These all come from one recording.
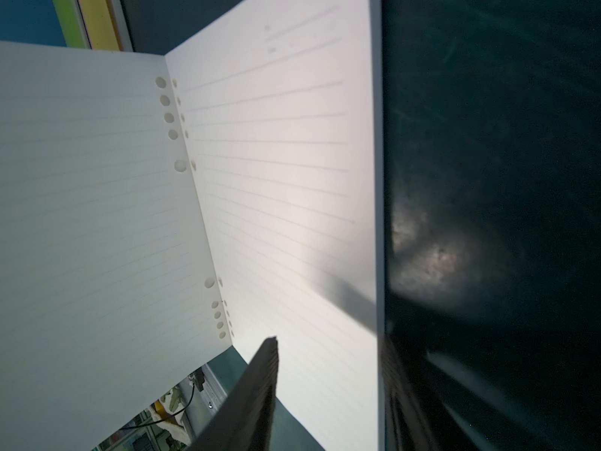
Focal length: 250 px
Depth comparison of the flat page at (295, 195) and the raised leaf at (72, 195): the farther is the raised leaf.
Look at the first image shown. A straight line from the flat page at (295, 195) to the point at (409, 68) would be 5.9 centimetres long.
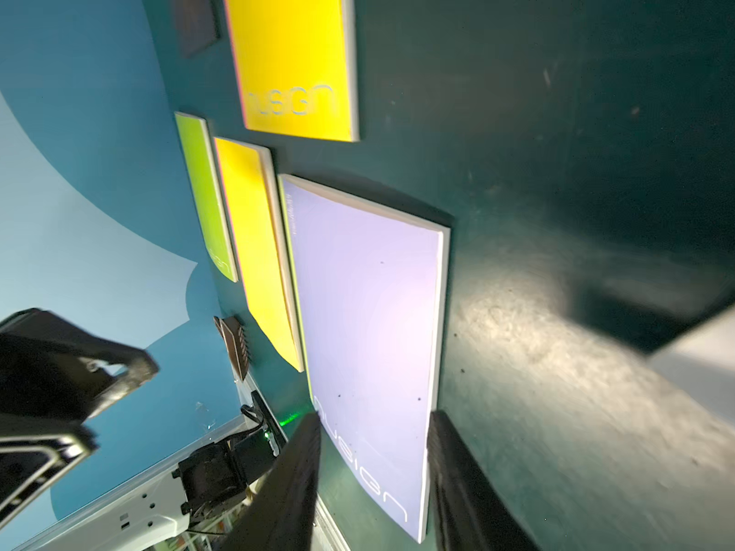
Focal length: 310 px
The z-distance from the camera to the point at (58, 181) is 47.8 centimetres.
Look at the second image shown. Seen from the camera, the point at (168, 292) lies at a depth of 62.9 centimetres.
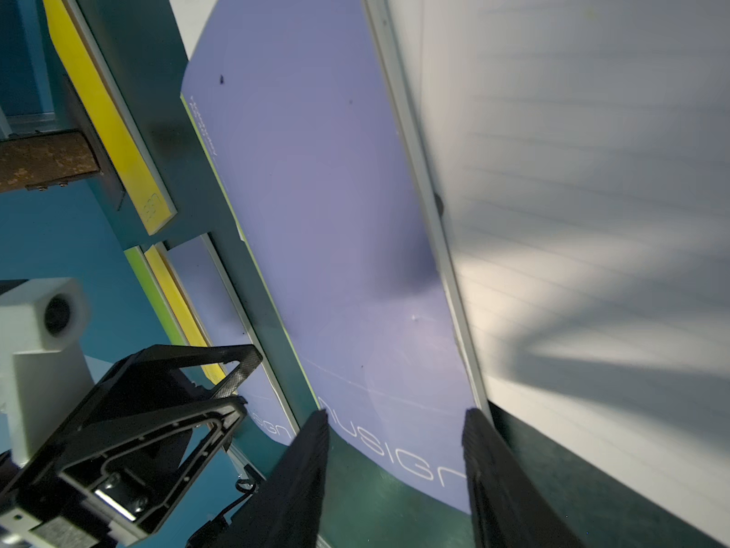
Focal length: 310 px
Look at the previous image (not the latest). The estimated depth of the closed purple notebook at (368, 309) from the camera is 17.9 centimetres.
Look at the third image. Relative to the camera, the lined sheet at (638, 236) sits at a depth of 6.1 centimetres.
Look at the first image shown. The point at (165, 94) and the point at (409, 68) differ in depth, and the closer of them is the point at (409, 68).
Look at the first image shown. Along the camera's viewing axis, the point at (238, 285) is 17.7 centimetres out.
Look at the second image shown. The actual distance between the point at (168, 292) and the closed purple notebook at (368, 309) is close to 60.7 centimetres.
